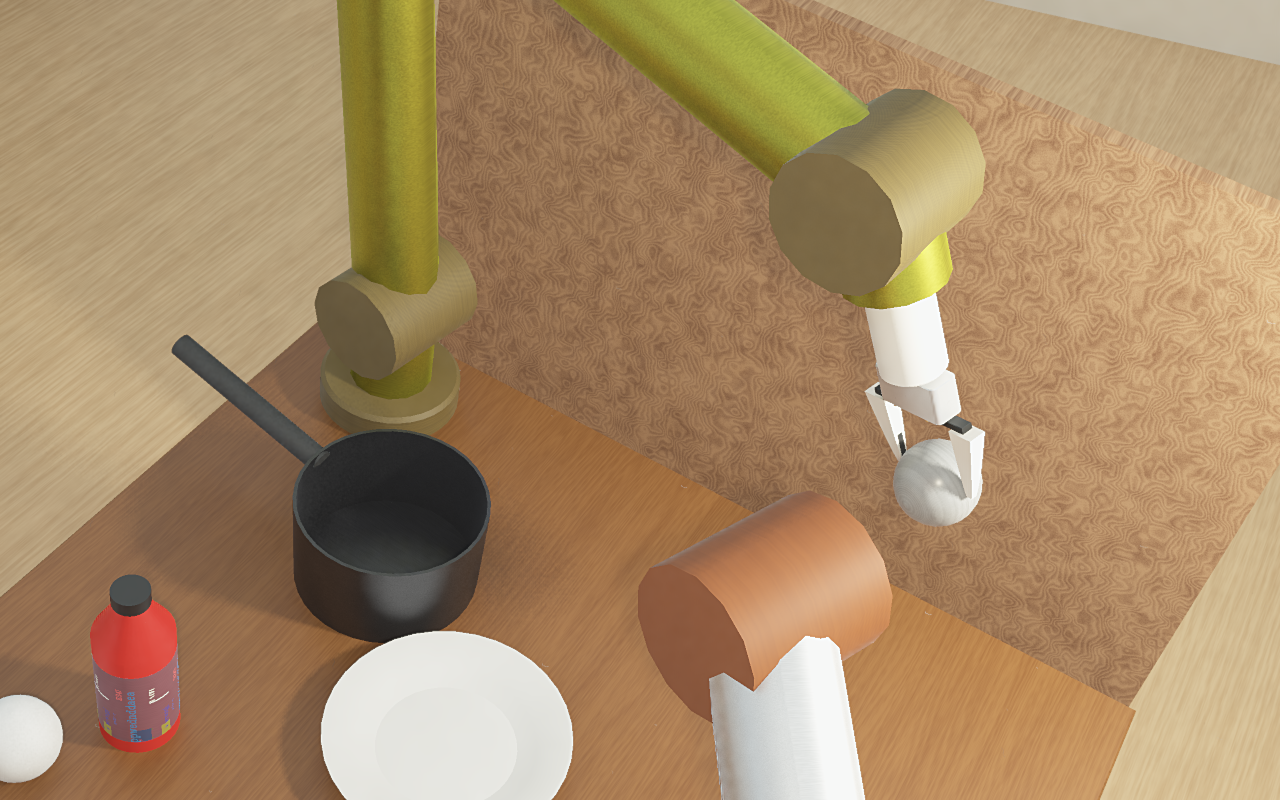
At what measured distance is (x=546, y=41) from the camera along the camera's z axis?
5.432 ft

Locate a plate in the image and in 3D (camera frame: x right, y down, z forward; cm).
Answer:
(446,723), at (-16.2, 27.1, 142.6)

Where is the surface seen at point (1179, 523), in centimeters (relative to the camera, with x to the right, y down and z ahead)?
(51.2, 11.7, 161.4)

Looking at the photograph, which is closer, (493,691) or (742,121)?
(742,121)

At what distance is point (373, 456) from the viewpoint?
5.069 ft

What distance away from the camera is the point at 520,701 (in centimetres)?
144.6

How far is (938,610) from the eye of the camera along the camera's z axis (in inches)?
63.33

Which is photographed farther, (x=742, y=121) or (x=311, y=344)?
(x=311, y=344)

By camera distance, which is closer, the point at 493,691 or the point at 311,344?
the point at 493,691

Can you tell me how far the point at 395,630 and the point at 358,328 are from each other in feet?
0.938

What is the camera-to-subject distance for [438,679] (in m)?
1.453

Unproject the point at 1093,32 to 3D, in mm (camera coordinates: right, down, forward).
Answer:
(995, -807, 3736)

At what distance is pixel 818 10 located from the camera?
4.912 ft

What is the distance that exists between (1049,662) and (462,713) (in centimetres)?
68.8

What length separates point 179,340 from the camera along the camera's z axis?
152.4cm

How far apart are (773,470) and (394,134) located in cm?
61.0

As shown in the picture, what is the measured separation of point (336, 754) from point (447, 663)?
0.439ft

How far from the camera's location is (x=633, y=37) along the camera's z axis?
118.1 cm
